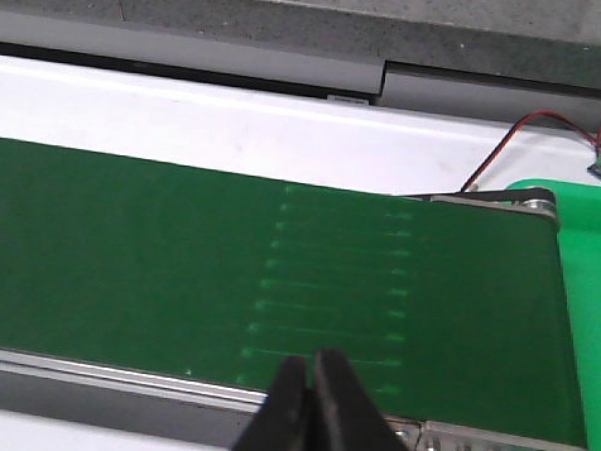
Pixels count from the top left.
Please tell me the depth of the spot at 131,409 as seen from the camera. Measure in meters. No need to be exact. 0.33 metres
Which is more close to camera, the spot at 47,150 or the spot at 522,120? The spot at 47,150
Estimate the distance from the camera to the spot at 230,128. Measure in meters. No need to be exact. 0.54 metres
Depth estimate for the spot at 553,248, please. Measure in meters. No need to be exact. 0.37 metres
